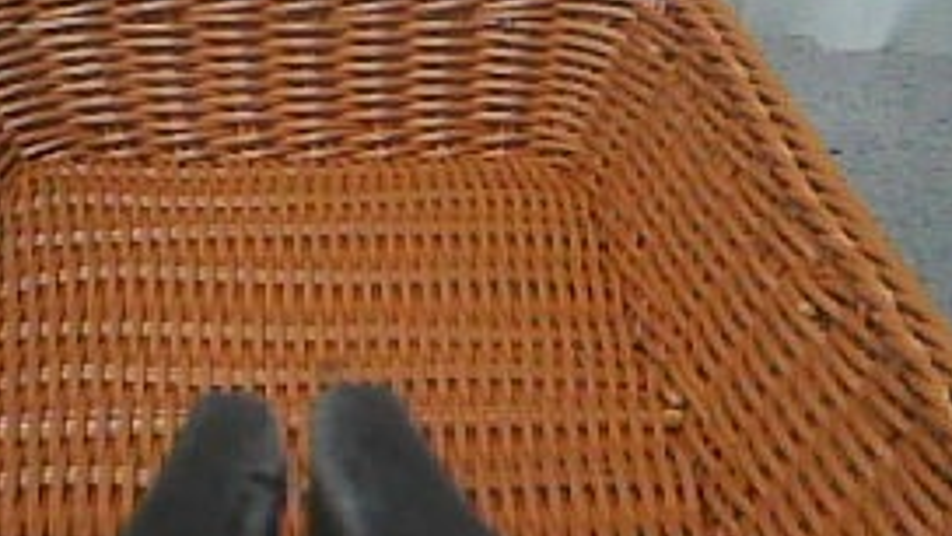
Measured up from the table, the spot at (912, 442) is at 6 cm.
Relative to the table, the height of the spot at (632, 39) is 5 cm.
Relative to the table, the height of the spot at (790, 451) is 4 cm.
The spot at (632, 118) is 4 cm above the table.
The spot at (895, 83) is 0 cm above the table.
